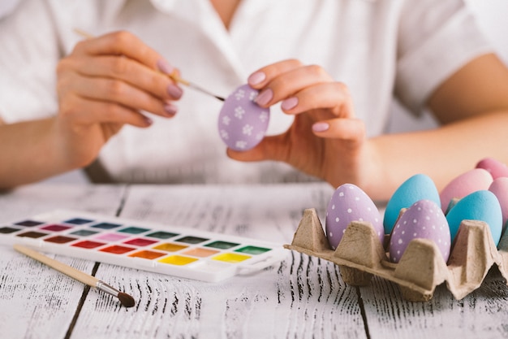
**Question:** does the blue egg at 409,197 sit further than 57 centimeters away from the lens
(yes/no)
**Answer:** Yes

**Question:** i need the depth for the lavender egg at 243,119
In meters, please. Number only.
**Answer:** 0.828

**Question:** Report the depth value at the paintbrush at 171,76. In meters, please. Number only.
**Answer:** 0.889

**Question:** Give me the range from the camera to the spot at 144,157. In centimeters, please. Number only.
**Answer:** 113.0

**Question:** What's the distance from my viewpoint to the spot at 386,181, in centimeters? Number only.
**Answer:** 92.3

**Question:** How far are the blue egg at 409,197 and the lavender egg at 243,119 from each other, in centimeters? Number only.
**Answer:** 18.1

